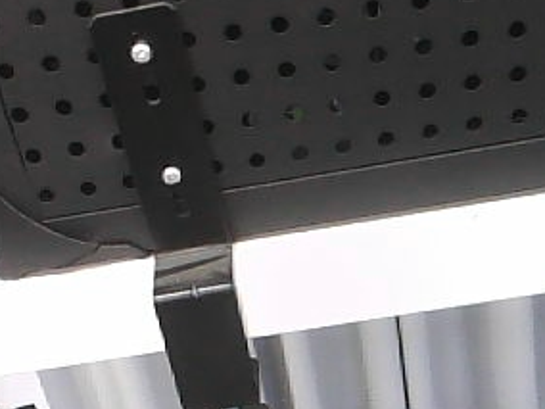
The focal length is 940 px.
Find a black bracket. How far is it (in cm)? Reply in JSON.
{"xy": [139, 41], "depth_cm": 32.1}
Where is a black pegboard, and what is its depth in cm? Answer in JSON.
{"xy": [392, 12], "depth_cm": 32.0}
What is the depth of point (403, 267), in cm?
35.0
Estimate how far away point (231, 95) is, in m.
0.335
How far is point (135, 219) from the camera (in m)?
0.361
